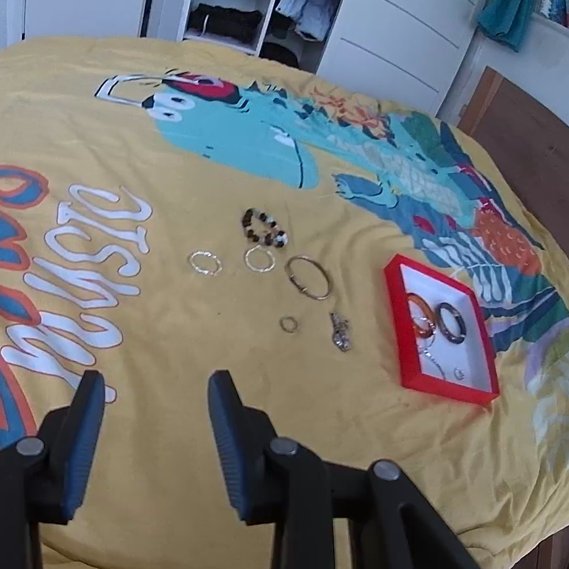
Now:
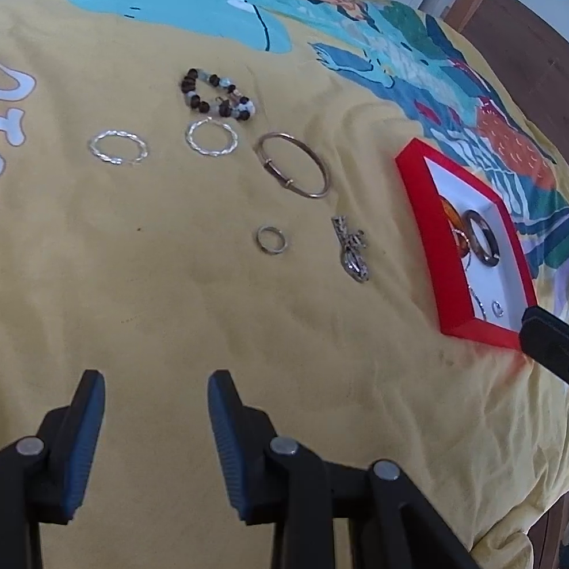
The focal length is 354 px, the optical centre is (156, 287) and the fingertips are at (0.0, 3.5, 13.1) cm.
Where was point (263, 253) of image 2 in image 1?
[284, 332]
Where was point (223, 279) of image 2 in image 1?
[261, 344]
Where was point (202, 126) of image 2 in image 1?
[253, 252]
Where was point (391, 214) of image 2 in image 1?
[372, 308]
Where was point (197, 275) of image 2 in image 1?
[248, 341]
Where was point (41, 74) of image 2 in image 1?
[154, 203]
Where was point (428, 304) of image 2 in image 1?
[394, 367]
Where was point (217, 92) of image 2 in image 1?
[264, 226]
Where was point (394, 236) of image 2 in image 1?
[372, 322]
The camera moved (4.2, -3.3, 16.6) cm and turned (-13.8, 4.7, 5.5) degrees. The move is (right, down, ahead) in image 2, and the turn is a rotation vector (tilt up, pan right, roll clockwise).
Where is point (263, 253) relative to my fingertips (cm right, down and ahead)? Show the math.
In image 1: (284, 332)
Lens distortion: too large to triangulate
Depth by eye ≈ 21.5 cm
Right of the camera ≈ 6.7 cm
Down from the camera ≈ -2.2 cm
Offset = (right, down, depth) - fingertips = (6.7, -2.2, 21.5) - (0.0, 3.5, 13.1) = (6.7, -5.7, 8.4) cm
Would closing now pinch that exact spot? no
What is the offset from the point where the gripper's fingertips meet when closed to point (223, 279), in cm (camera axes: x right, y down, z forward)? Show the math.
In image 1: (261, 344)
Lens distortion: too large to triangulate
Depth by eye ≈ 19.9 cm
Right of the camera = (x - centre x) · depth / focal length = (223 - 156) · 19.9 / 354 = 3.8 cm
Down from the camera = (y - centre y) · depth / focal length = (279 - 287) · 19.9 / 354 = -0.4 cm
Offset = (right, down, depth) - fingertips = (3.8, -0.4, 19.9) - (0.0, 3.5, 13.1) = (3.8, -3.9, 6.8) cm
Would closing now pinch that exact spot? no
